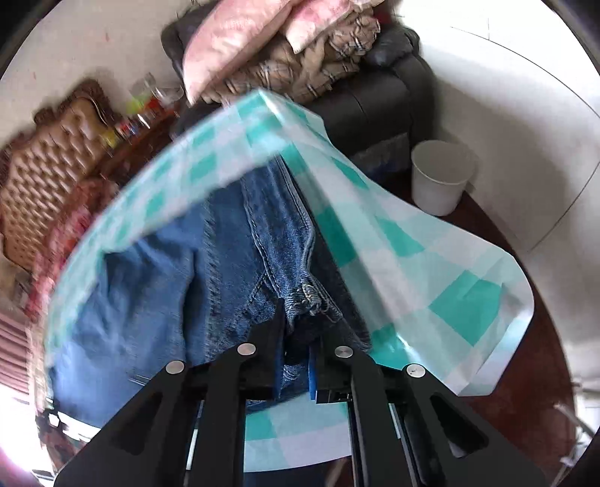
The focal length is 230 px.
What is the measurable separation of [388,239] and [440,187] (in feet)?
2.11

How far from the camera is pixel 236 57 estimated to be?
0.45 metres

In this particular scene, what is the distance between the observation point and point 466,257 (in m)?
0.19

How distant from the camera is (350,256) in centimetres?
18.0

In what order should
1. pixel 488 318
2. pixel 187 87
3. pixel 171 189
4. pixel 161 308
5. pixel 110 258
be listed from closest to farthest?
pixel 488 318, pixel 161 308, pixel 110 258, pixel 171 189, pixel 187 87

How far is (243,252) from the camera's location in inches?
6.77

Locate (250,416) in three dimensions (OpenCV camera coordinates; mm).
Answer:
(-43, 138, 151)

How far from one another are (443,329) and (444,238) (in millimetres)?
118

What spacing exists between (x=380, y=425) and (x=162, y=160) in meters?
0.57

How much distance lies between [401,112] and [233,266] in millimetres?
755

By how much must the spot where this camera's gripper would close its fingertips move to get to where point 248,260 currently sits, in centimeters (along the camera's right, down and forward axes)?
(-4.1, -2.8, 3.8)

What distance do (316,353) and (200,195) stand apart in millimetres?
289

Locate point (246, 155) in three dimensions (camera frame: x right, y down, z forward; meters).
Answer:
(-0.080, -0.131, 0.300)

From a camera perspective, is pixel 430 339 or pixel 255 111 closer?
pixel 430 339

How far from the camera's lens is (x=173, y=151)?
0.43 metres

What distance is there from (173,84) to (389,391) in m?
1.43

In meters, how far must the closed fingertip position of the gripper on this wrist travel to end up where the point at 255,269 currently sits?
0.05

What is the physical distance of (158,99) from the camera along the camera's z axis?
34.46 inches

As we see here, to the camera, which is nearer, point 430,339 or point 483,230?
point 430,339

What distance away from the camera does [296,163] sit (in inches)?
9.67

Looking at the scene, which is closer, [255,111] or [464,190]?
[255,111]

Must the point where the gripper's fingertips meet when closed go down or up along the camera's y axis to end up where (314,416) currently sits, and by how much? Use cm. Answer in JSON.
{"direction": "down", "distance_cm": 8.8}

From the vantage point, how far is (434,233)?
0.768ft

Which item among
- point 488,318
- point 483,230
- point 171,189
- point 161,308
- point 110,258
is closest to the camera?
point 488,318

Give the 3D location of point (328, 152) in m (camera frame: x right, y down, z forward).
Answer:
(0.036, -0.132, 0.297)

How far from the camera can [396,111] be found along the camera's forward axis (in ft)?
2.02

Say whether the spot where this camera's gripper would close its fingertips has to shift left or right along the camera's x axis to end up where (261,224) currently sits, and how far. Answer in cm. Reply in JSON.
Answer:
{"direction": "left", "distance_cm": 3.2}
